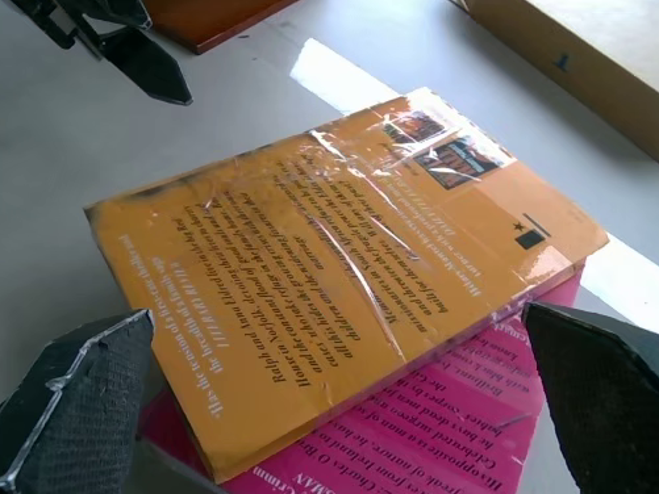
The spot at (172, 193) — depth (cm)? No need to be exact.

about 25 centimetres

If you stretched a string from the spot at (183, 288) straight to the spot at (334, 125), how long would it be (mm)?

about 141 millimetres

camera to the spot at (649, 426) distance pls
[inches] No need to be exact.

about 3 inches

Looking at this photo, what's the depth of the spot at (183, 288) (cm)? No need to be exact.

about 21 centimetres

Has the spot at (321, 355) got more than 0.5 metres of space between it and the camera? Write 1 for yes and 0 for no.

0

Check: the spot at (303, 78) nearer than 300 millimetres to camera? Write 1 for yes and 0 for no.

0

